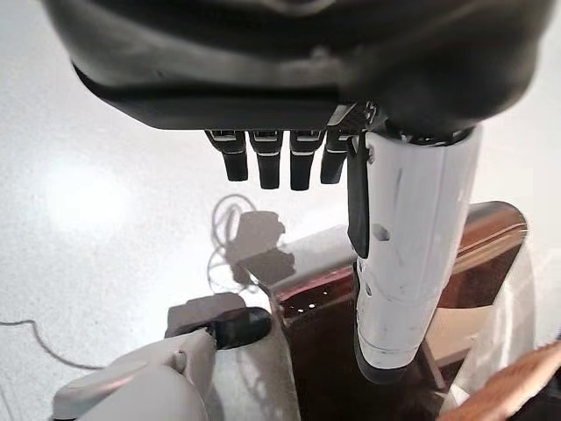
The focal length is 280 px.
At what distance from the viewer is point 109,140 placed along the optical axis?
1.848 ft

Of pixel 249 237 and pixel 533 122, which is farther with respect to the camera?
pixel 533 122

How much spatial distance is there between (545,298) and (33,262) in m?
1.054

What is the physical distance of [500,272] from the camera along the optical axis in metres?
0.314

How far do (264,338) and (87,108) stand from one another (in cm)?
57.2

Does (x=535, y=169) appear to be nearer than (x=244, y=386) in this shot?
No

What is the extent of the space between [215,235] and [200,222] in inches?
1.53

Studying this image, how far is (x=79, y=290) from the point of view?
1.574ft

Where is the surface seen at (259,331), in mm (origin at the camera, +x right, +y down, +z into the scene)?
(-49, 214, 482)

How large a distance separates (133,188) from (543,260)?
939 mm

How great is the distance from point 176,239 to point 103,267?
4.99 inches

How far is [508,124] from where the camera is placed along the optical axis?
0.790 metres

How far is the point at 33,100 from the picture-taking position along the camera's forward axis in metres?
0.559

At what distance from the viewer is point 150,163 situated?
1.852 feet

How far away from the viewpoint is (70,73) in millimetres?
590

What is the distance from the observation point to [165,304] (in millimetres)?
495

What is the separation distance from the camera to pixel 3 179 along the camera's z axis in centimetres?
50.9

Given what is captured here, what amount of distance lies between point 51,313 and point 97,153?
292 millimetres

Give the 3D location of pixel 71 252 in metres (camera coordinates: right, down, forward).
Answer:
(-0.377, 0.080, 0.494)

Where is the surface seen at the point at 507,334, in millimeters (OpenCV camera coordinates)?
(481, 280, 616)
